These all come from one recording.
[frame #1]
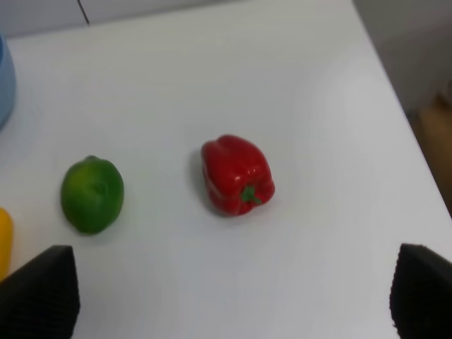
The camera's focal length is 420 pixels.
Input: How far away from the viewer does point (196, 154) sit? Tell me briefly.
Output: The camera is 50.9 cm from point (196, 154).
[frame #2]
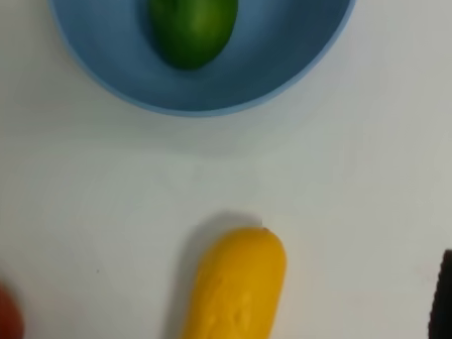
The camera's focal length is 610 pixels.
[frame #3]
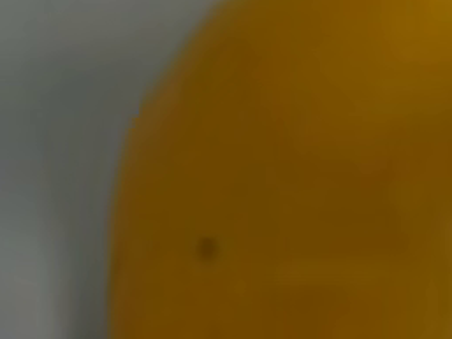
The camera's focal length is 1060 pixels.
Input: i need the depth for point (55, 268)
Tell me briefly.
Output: Point (55, 268) sits about 19.1 cm away.
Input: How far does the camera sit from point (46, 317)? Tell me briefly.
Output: Looks like 19.3 cm.
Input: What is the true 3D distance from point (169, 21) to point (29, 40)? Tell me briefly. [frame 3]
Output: Just about 2.6 cm.
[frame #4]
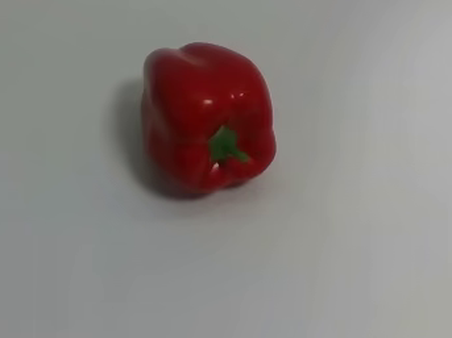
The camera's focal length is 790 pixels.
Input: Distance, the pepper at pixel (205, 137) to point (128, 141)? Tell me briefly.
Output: I get 6.5 cm.
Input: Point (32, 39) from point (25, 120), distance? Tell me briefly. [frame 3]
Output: Looks like 1.4 cm.
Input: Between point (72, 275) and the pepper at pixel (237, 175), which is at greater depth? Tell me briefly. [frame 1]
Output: The farther one is the pepper at pixel (237, 175).
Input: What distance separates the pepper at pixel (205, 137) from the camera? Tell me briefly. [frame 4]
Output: Depth: 42.9 cm.
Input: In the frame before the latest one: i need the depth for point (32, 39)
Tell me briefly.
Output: Depth: 18.6 cm.
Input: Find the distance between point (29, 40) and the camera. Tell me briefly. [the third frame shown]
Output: 18.6 cm from the camera.
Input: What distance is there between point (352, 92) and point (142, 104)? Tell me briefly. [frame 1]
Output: Roughly 26.6 cm.
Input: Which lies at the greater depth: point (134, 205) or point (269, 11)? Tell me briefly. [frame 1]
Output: Point (269, 11) is deeper.
